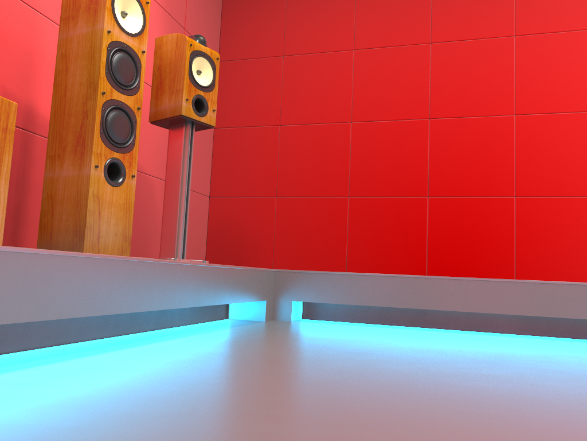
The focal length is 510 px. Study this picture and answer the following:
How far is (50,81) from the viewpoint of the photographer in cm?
216

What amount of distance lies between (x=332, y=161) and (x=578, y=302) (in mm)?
1714

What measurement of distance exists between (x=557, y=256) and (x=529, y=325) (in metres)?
0.74

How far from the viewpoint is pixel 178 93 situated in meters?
2.23

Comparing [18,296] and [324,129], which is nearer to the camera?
[18,296]

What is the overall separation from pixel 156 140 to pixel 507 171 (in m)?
2.08

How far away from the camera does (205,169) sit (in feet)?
11.6

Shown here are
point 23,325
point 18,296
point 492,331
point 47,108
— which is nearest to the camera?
point 18,296

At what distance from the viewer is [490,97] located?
3.12 metres

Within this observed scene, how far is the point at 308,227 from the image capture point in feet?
11.0

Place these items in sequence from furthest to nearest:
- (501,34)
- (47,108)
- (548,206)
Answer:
(501,34), (548,206), (47,108)

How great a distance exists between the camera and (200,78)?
232cm

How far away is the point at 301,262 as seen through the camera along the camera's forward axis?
3.35 m

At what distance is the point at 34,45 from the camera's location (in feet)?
6.81

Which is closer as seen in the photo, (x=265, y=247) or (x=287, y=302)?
(x=287, y=302)

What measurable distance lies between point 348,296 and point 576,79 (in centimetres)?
192

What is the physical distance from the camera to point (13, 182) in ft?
6.51

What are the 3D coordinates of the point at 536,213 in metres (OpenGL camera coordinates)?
(1.42, 0.04, -2.97)

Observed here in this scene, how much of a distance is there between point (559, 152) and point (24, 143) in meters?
2.80

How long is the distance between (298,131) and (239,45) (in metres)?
0.81

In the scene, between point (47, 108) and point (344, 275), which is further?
point (344, 275)

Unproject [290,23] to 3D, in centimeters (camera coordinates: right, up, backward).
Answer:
(-2, 138, -358)

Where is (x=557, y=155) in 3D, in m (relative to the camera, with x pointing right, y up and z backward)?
(1.54, 0.38, -2.97)
